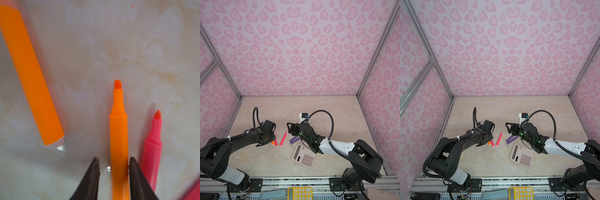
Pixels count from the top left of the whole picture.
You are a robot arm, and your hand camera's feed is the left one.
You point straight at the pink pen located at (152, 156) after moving 0.03m right and 0.00m up.
